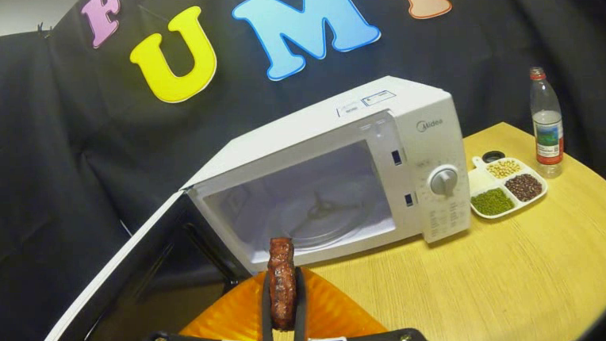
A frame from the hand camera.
1. What's the spatial distance between the spot at pixel (186,143) and the orange plate at (237,315)?
Options: 1938mm | 806mm | 1250mm | 3004mm
806mm
2. Which is at less depth: the divided tray at (505,187) or the microwave at (340,175)?
Options: the divided tray | the microwave
the divided tray
3. If I'm looking through this camera, how far away is the orange plate at (237,315)?
Options: 411mm | 89mm | 246mm | 148mm
89mm
